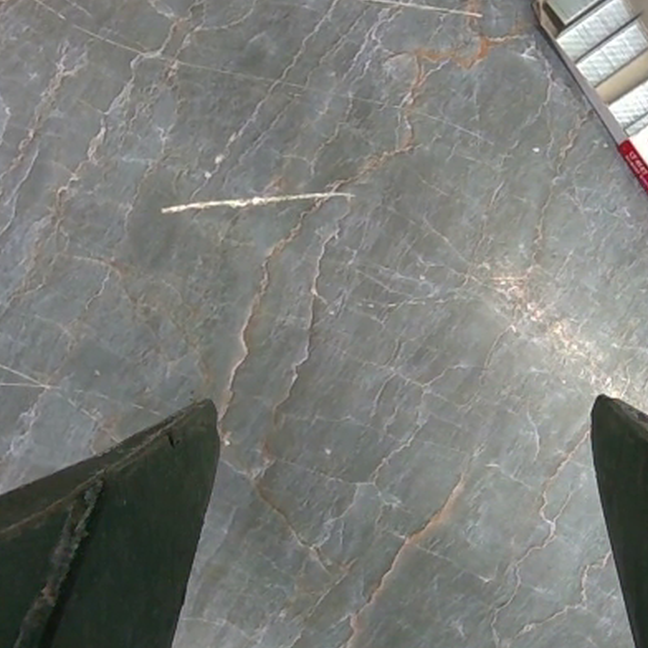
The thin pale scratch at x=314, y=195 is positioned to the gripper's left.
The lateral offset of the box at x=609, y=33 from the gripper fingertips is 0.083 m to the right.
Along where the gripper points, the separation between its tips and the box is 0.180 m.
